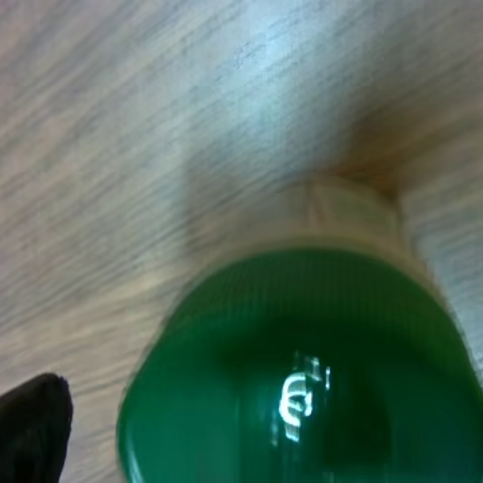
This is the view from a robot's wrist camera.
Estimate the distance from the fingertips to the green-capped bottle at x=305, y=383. about 3.1 cm
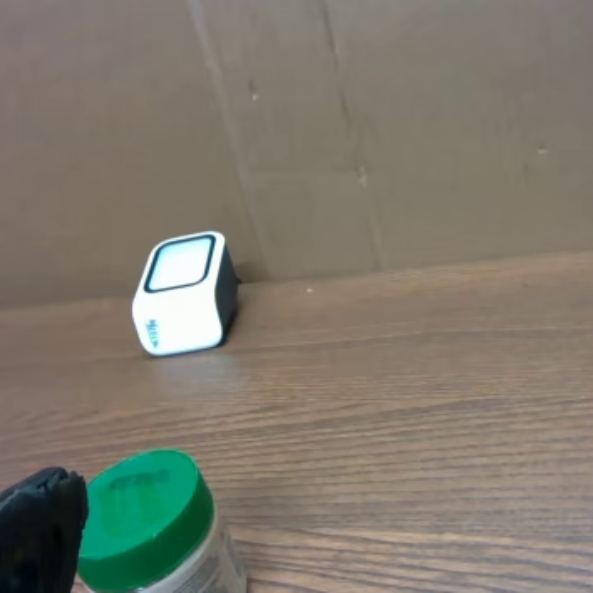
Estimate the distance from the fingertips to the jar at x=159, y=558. about 18.3 cm
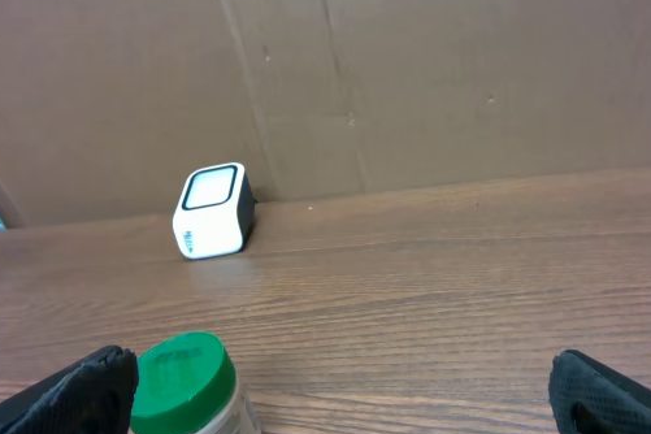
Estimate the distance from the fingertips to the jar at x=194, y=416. about 18.3 cm
